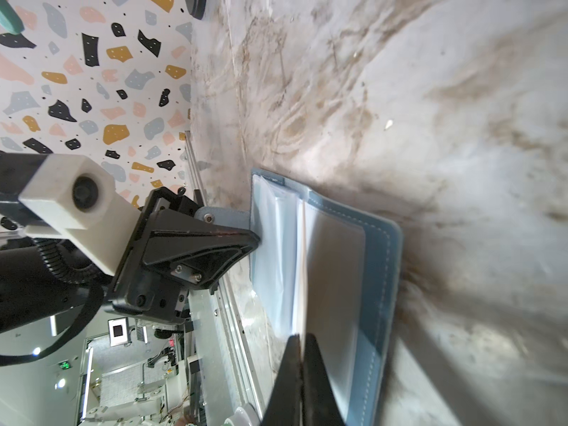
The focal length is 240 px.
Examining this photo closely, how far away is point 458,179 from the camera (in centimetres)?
6.8

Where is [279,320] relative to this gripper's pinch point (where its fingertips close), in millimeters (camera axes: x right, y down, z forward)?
(-9, 19, 69)

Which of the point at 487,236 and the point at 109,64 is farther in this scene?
the point at 109,64

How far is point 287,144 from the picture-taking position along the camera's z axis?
162 mm

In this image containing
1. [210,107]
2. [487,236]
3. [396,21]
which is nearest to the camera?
[487,236]

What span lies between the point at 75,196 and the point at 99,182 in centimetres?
1.8

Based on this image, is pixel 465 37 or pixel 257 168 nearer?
pixel 465 37

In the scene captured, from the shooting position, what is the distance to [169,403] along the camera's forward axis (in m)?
0.863

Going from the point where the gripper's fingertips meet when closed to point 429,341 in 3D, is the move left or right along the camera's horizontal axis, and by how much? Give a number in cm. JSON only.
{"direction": "right", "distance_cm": 4.5}

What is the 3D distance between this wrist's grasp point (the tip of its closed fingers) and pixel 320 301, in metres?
0.037

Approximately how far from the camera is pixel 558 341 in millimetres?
52

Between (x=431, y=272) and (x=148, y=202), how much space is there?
0.220 m

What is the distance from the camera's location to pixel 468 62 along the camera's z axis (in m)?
0.064

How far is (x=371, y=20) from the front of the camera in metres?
0.093

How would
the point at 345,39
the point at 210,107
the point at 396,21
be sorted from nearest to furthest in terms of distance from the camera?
the point at 396,21 → the point at 345,39 → the point at 210,107

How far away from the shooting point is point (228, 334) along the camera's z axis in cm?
35.6

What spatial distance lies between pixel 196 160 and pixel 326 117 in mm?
448

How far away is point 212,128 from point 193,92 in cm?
18.7

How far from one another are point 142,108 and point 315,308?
0.628m

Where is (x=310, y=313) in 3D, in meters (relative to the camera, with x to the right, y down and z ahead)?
(0.016, 0.055, 0.138)

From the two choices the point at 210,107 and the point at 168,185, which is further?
the point at 168,185

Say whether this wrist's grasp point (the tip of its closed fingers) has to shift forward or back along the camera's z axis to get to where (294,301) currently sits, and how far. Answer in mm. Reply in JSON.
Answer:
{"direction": "forward", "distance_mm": 60}

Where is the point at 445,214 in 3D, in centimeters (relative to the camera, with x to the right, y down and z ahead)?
(5.2, 0.1, 7.3)

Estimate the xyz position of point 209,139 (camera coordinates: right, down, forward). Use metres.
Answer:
(-0.114, -0.108, 0.383)

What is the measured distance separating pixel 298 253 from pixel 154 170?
0.656 meters

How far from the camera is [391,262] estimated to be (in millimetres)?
83

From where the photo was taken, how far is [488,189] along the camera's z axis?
6.2cm
